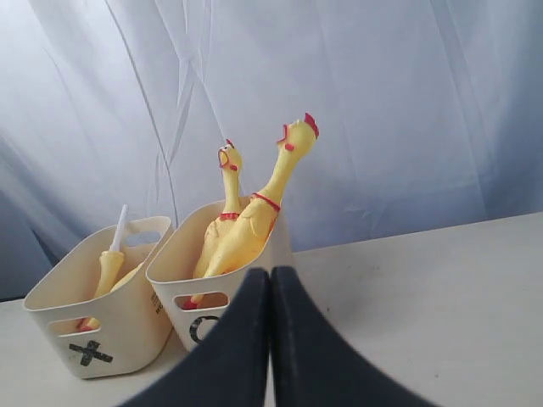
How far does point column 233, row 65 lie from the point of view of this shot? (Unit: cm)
81
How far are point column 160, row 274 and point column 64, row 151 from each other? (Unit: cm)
52
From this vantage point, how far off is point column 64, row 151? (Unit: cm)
98
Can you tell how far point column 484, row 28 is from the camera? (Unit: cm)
71
